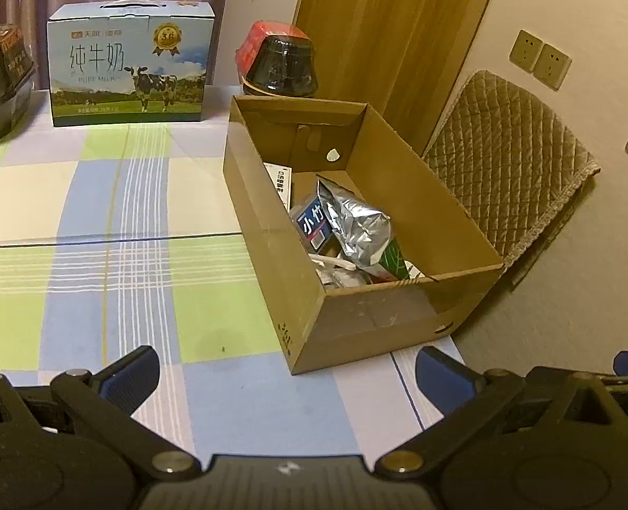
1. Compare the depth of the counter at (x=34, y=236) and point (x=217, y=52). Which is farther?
It's point (x=217, y=52).
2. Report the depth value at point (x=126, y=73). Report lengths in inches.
Around 21.1 inches.
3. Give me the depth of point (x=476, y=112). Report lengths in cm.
About 86.6 centimeters.
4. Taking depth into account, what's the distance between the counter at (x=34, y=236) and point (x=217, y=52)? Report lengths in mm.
Best guess: 1292 millimeters.
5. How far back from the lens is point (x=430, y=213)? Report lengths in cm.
Point (x=430, y=213) sits about 47.1 centimeters away.
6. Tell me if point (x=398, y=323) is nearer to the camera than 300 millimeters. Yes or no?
No
